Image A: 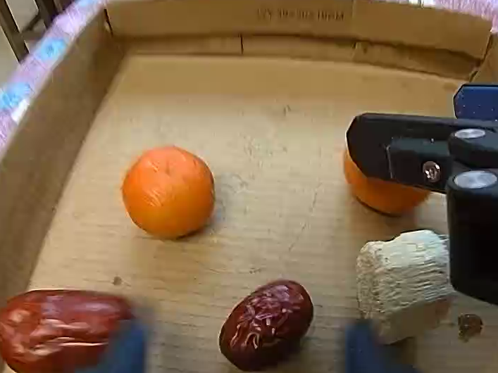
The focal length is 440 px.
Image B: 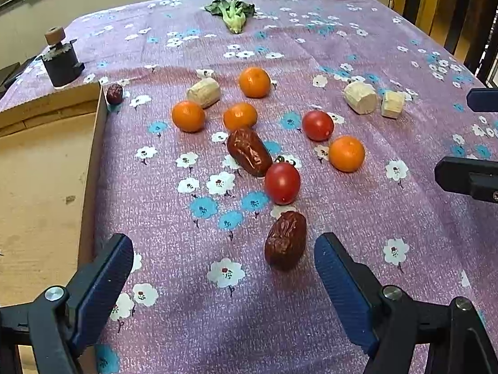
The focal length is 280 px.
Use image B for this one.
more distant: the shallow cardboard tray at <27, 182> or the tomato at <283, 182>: The shallow cardboard tray.
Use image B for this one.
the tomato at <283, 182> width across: 2.9 cm.
